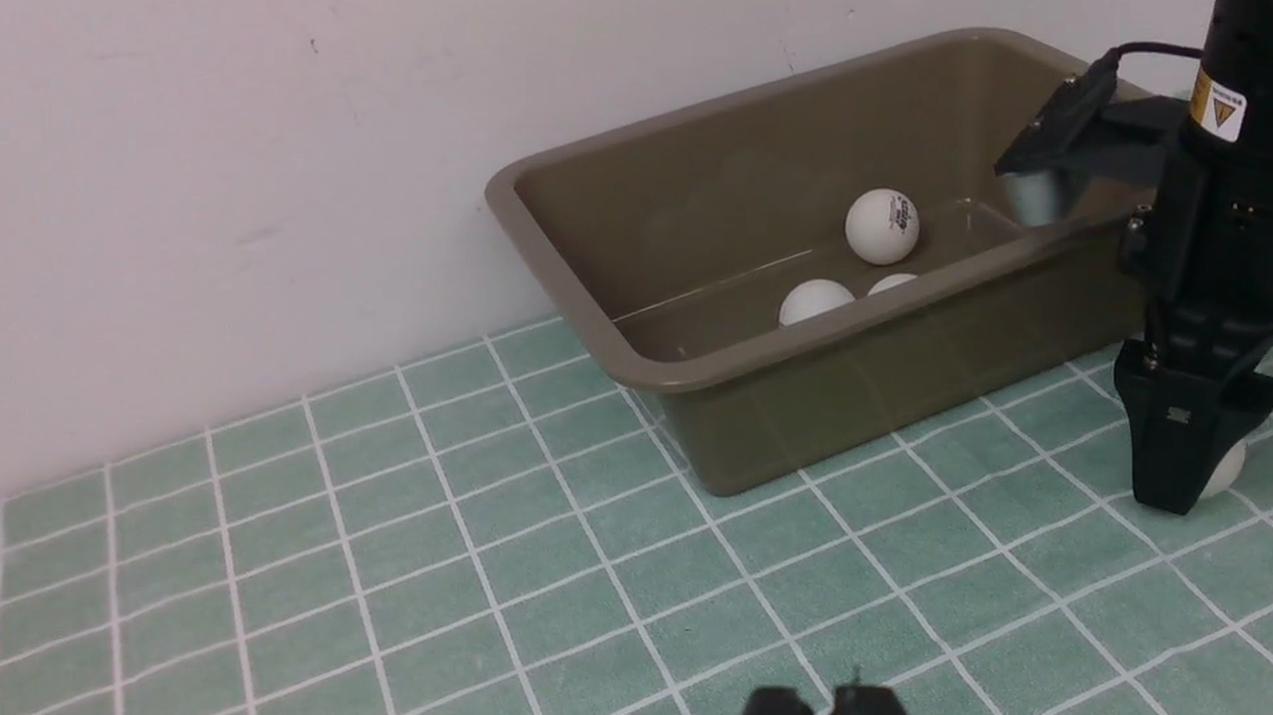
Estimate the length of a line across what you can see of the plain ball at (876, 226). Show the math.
True span ≈ 3.9 cm
Opposite edges: (846, 226), (920, 226)
Span in the image = 920 - 846 = 74 px
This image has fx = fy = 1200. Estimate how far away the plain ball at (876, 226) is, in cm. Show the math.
Depth = focal length × true span / span in the image = 1200 × 3.9 / 74 = 63.2 cm
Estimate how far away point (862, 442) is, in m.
0.549
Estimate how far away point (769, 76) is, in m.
0.660
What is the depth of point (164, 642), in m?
0.502
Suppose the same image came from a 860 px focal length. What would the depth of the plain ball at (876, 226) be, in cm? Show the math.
Depth = focal length × true span / span in the image = 860 × 3.9 / 74 = 45.3 cm
